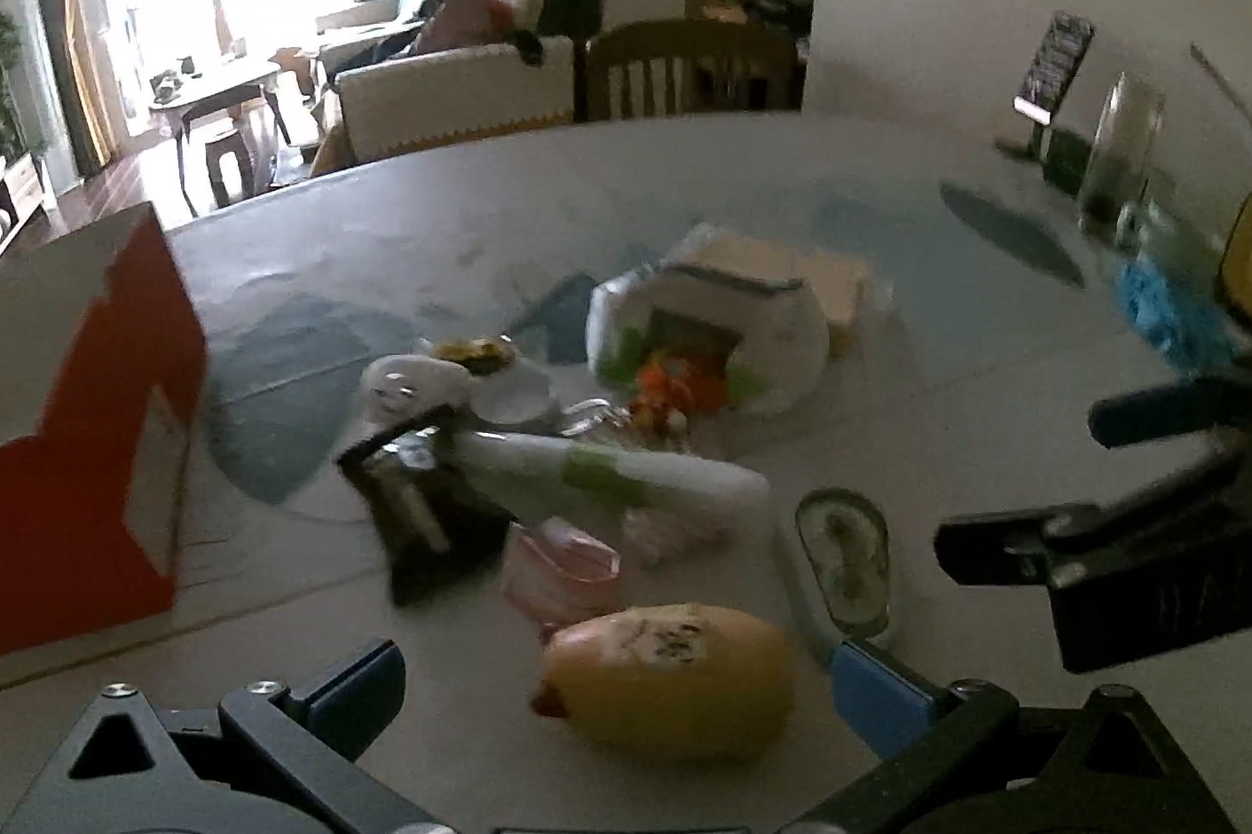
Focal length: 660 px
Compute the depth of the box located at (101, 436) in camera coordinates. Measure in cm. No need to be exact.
21 centimetres

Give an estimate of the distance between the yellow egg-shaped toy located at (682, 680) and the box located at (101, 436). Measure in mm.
255 millimetres

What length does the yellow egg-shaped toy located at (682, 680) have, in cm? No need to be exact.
8 centimetres

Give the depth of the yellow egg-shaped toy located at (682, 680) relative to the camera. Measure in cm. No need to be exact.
19 centimetres

